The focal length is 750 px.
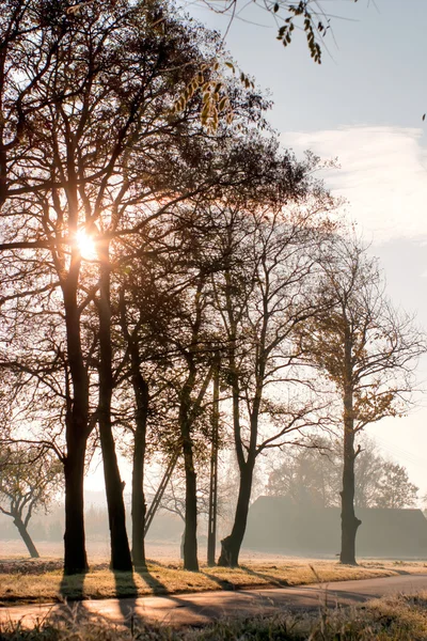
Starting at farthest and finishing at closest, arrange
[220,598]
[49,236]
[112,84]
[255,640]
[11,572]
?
[11,572] > [49,236] > [112,84] > [220,598] > [255,640]

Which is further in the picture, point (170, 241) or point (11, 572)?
point (11, 572)

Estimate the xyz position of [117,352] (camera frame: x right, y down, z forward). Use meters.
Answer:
(-2.88, 0.95, 22.67)

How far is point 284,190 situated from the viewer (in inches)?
744

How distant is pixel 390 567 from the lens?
3509cm

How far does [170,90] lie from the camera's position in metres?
17.4

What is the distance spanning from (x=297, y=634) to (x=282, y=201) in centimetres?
1363

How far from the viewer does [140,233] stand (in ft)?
57.7

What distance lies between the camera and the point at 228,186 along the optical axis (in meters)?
17.8

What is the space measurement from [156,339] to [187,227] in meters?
3.56

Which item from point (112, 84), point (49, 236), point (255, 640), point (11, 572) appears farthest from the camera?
point (11, 572)

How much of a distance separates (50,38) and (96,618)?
11025 millimetres

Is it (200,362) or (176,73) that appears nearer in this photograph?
(176,73)

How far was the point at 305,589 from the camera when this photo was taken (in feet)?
57.1

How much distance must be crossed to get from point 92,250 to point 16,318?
2.61m

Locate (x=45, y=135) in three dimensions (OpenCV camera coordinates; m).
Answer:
(-3.81, -4.20, 17.06)

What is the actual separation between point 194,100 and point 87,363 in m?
7.50

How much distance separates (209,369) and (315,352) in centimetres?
986

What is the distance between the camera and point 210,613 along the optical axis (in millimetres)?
10375

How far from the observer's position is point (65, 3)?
13633 mm

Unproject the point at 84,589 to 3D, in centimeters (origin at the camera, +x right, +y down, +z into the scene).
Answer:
(-222, 464, 1302)

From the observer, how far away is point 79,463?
19.1m
